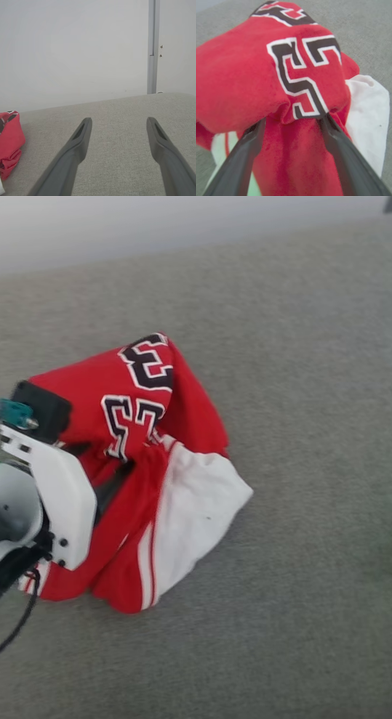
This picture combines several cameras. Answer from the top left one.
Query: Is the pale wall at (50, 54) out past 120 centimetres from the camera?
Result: No.
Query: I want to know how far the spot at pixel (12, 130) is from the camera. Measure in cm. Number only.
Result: 27.4
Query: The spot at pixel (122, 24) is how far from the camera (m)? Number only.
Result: 0.496
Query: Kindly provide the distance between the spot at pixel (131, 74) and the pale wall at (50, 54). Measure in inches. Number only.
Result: 13.2
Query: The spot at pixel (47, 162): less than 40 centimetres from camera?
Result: Yes.
